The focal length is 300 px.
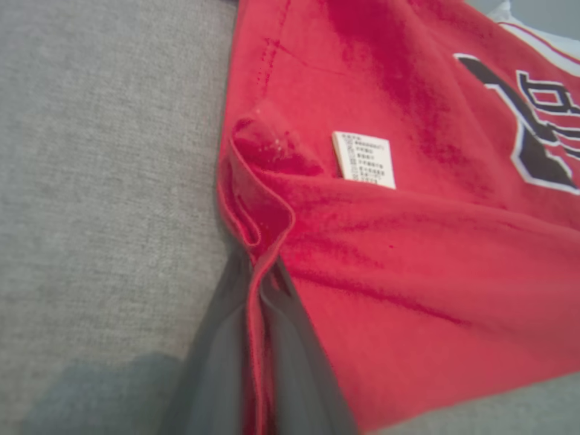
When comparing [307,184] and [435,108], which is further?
[435,108]

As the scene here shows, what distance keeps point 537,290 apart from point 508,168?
0.057 m

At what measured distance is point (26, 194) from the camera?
0.242 ft

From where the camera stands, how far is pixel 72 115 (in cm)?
8.8

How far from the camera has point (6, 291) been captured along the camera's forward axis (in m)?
0.064

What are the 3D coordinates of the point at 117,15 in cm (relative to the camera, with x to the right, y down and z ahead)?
(-6.9, -8.1, 11.3)

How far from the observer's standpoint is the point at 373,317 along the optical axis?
0.321 ft

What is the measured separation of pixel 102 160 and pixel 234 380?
7.4 centimetres

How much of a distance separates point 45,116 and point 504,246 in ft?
0.570

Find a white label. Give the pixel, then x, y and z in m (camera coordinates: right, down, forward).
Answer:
[363, 160], at (0.028, -0.022, 0.119)

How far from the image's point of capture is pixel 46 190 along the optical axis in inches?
3.00

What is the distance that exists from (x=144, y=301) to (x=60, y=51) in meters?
0.093

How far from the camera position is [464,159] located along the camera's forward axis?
0.133 m

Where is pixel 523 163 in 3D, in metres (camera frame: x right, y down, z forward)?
(0.112, -0.026, 0.150)

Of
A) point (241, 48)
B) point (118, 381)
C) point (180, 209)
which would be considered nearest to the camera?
point (118, 381)

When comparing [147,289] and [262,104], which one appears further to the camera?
[262,104]

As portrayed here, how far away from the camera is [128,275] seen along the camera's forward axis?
0.252ft

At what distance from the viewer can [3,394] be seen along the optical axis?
2.22 inches
